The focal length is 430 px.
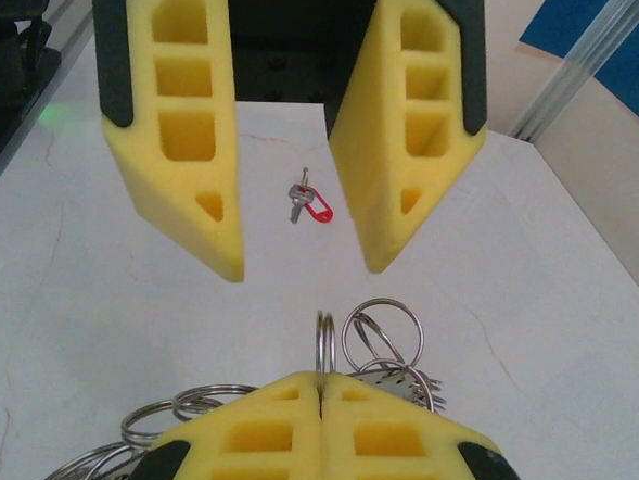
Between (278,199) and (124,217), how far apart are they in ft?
0.461

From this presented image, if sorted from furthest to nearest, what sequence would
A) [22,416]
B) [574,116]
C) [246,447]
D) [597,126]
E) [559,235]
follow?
[574,116]
[597,126]
[559,235]
[22,416]
[246,447]

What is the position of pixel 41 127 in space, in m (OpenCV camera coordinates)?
(-0.241, -0.098, 0.364)

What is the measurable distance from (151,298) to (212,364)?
0.064m

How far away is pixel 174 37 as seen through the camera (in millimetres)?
91

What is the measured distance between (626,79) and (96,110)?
74.4 centimetres

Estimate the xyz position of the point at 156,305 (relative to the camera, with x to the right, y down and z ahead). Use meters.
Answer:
(-0.111, 0.045, 0.290)

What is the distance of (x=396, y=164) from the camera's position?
0.309 ft

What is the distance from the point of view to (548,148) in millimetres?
778

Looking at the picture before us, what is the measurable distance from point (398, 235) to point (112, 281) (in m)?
0.254

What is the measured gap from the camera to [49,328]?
254mm

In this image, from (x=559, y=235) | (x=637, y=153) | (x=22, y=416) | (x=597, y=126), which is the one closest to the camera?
(x=22, y=416)

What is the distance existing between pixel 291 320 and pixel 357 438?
254 mm

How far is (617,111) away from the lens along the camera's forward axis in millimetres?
661

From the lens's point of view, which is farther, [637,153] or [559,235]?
[637,153]

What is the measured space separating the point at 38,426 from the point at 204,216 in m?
0.210

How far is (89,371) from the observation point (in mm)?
246

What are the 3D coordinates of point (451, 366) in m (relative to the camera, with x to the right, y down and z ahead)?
(0.108, 0.103, 0.347)

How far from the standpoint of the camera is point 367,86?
0.350ft

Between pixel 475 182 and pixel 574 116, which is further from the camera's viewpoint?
pixel 574 116

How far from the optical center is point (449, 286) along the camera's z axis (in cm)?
41.4

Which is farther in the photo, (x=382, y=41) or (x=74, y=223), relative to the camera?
(x=74, y=223)

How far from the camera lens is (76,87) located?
418mm
